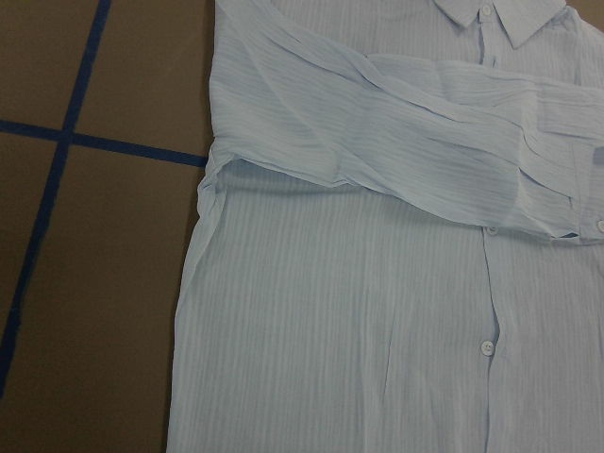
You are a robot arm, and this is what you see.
Estimate how far from the lens the surface at (x=464, y=423) is. [metres] Round it. Tell me briefly. Answer: The surface at (x=464, y=423) sits about 0.36 m away.
camera to the surface at (x=570, y=313) distance pls
[metres] Round it. Tell me briefly. Answer: Depth: 0.41 m.
When you look at this picture and think about how far things are from the camera, which would you say is nearer, the surface at (x=205, y=306) or the surface at (x=431, y=31)? Tell me briefly. Answer: The surface at (x=205, y=306) is closer to the camera.
What's the z-distance of the surface at (x=28, y=280) from the camera? [metres] Round it. Tell me briefly. Answer: Looks like 0.31 m.
How long would a straight line from the surface at (x=205, y=306) to the surface at (x=464, y=423) be? [metres] Round it. Tell me briefly. Answer: Roughly 0.23 m in a straight line.
How far is the surface at (x=308, y=263) from where the picture was taken? [metres] Round it. Tell me briefly. Answer: Estimated at 0.36 m.
I'm wondering how far the surface at (x=570, y=313) is from the surface at (x=431, y=31). [metres] Round it. Tell me briefly. Answer: They're about 0.31 m apart.
What's the depth of the surface at (x=211, y=271) in this frame? [metres] Round it. Tell me briefly. Answer: Looks like 0.34 m.
